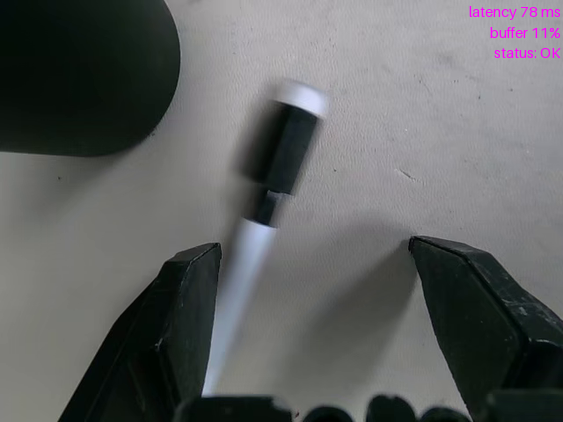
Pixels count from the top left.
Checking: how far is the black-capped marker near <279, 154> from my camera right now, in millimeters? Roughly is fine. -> 107 millimeters
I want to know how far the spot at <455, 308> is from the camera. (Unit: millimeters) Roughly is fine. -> 81 millimeters
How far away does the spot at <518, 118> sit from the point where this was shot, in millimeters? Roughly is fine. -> 102 millimeters
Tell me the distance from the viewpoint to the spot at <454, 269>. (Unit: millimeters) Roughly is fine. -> 81 millimeters
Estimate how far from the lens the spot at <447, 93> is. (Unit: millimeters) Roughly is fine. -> 102 millimeters
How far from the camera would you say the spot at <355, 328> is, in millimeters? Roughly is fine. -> 109 millimeters
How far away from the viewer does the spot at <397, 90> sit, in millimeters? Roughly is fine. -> 103 millimeters
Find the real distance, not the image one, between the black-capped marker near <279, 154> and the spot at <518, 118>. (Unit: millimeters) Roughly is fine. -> 72 millimeters
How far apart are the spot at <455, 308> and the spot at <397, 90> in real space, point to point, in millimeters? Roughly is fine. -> 64 millimeters
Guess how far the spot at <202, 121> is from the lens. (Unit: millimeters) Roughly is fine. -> 108 millimeters
